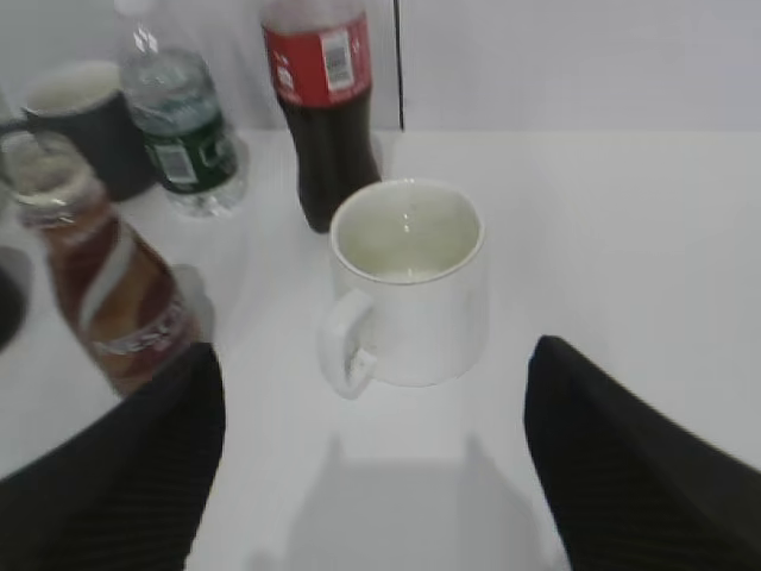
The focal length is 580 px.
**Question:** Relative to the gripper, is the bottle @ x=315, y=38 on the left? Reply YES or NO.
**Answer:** YES

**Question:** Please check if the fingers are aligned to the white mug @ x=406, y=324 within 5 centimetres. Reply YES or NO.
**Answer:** NO

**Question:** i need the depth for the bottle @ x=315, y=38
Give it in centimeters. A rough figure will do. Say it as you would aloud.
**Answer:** thirty centimetres

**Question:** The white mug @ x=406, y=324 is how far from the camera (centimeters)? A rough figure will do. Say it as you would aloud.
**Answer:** twenty-seven centimetres

